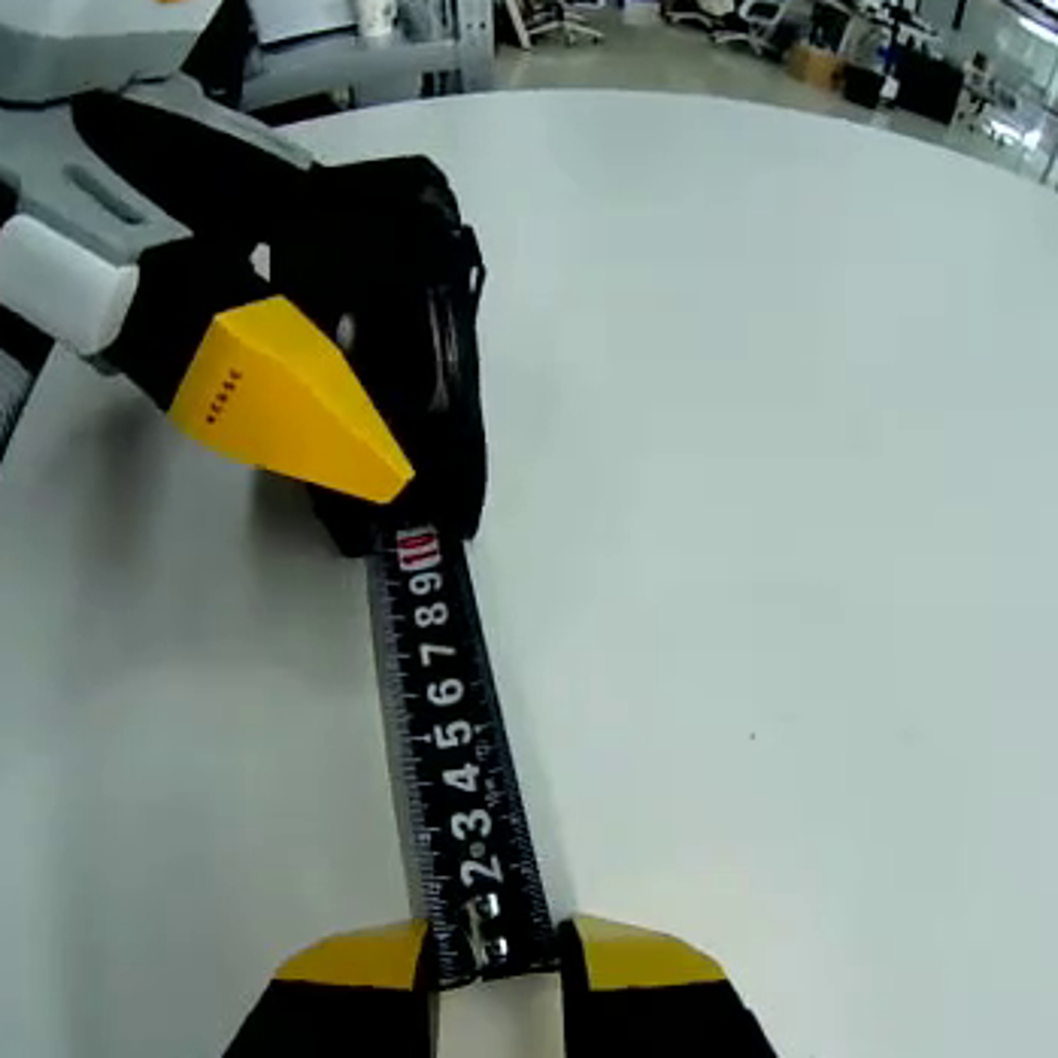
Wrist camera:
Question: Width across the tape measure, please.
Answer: 0.9 inches, roughly.

